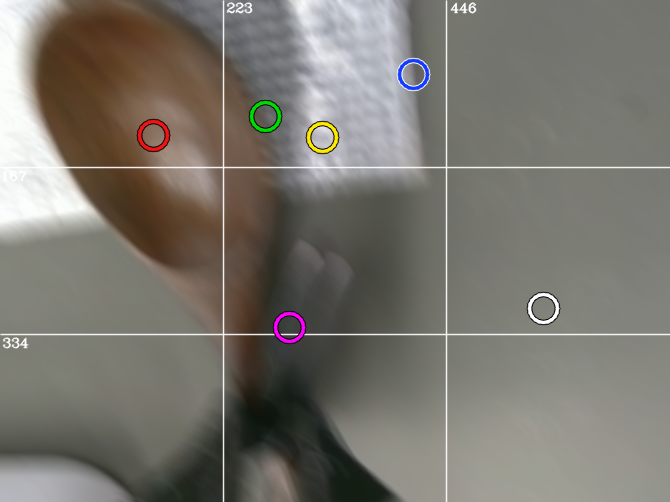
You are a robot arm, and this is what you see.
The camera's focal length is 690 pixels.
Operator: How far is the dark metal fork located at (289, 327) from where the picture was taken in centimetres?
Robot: 13.2 centimeters
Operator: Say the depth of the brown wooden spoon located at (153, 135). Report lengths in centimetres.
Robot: 10.3 centimeters
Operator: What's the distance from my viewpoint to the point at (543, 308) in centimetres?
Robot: 13.0 centimeters
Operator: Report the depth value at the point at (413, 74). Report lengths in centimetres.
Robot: 10.8 centimeters
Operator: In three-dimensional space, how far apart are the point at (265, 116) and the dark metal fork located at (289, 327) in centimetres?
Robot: 4.2 centimeters
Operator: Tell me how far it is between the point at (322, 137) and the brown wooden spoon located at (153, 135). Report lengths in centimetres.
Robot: 2.7 centimeters
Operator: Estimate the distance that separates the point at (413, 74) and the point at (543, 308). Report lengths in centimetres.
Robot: 5.1 centimeters
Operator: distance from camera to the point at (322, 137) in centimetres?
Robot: 11.4 centimeters
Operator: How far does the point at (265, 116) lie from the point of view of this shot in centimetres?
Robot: 11.3 centimeters
